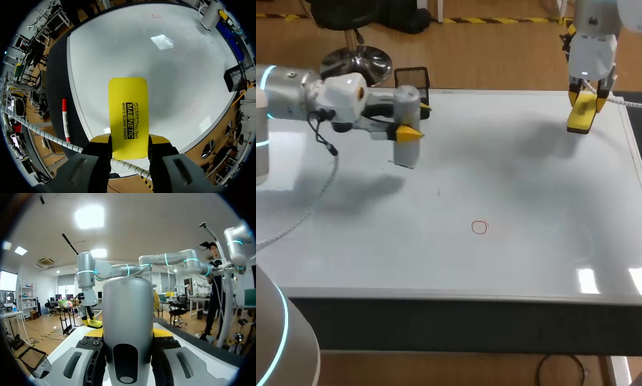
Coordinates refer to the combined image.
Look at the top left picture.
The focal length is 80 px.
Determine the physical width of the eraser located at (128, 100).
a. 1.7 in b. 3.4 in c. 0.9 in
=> a. 1.7 in
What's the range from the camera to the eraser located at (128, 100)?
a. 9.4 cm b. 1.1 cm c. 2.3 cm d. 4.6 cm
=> a. 9.4 cm
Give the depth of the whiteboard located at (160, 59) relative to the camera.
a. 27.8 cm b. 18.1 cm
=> b. 18.1 cm
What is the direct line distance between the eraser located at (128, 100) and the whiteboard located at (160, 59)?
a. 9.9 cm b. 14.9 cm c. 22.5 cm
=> b. 14.9 cm
